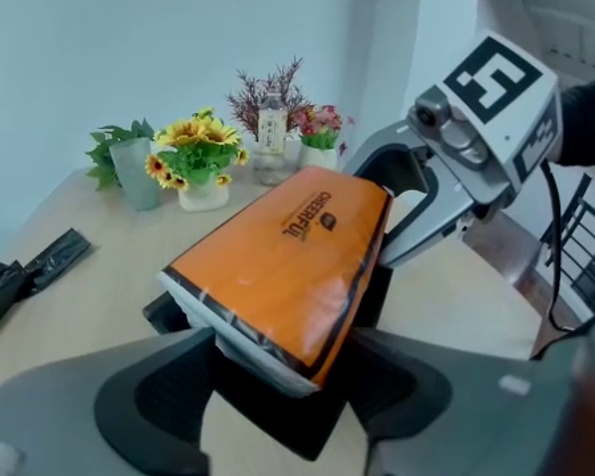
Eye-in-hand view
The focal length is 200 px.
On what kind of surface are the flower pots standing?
A light wooden table
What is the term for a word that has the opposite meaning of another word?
Such a word is called an antonym.
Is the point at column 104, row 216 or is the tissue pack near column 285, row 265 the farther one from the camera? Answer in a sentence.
Of the pair the point at column 104, row 216 and the tissue pack near column 285, row 265, the one farther out is the point at column 104, row 216.
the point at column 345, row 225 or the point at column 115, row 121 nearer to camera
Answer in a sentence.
Weighing the point at column 345, row 225 against the point at column 115, row 121 for camera distance, the nearer is the point at column 345, row 225.
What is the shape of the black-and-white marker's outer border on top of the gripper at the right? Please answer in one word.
Square
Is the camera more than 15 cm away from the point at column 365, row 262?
Nope.
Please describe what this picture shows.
A robotic gripper at the right holds an orange and white package above a light wooden table decorated with potted flowers, while the jaws of another gripper appear in the foreground.
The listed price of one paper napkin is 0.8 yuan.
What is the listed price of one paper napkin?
The listed price is 0.8 yuan.
